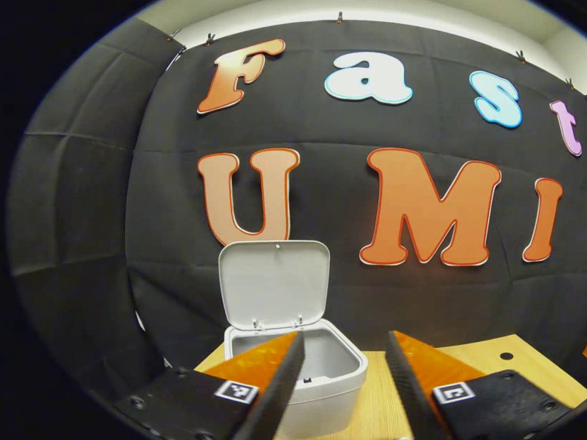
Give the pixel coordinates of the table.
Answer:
[533,359]

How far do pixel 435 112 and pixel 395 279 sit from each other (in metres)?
0.540

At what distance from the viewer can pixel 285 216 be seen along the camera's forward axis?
0.592 m

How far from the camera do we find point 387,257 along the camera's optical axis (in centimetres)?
54.5

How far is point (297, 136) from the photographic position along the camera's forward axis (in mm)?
574

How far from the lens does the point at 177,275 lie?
2.317ft

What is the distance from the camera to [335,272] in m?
0.592

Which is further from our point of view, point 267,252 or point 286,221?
point 286,221

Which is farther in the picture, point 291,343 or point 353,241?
point 353,241

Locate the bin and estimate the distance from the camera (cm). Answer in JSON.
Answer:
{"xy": [325, 387], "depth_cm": 23.8}

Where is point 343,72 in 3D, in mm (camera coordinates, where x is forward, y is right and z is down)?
(514, 109, -485)

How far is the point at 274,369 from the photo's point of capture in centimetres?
9.0

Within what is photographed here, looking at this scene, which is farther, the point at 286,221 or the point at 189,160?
the point at 189,160

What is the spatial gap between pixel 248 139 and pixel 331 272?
48.6cm

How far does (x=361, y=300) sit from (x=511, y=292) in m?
0.543

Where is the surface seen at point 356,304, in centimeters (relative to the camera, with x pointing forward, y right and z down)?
(60.0, 17.5, 27.8)

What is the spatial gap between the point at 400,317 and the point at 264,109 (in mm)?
821

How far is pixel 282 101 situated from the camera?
58.3cm

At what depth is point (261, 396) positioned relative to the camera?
0.064m
